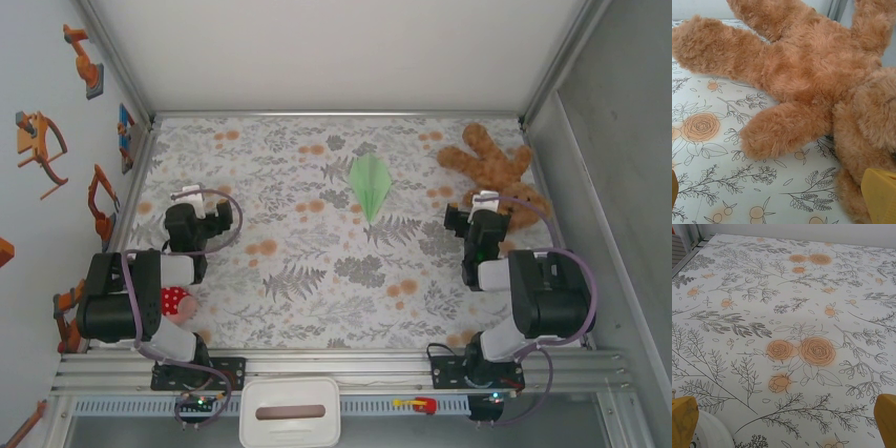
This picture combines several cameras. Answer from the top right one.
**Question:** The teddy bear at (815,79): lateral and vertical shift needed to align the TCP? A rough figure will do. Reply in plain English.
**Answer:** 0.04 meters to the right and 0.02 meters up, then it's aligned.

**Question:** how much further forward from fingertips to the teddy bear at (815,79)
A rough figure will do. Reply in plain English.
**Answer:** Around 0.10 meters to go.

